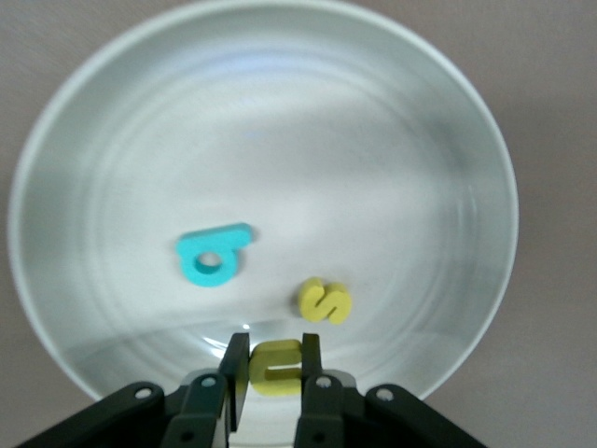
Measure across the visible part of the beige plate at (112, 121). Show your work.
True span ~ 18.7 cm
Opposite edges: (11, 199), (517, 199)
Span in pixels = 517 - 11 = 506 px
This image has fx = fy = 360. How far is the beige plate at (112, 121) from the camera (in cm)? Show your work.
Distance from the camera = focal length * true span / span in pixels = 360 * 18.7 / 506 = 13.3 cm
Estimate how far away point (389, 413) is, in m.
0.101
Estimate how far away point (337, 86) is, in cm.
14.0
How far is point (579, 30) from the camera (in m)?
0.151
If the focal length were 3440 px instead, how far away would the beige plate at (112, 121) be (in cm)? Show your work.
Distance from the camera = focal length * true span / span in pixels = 3440 * 18.7 / 506 = 127.1 cm
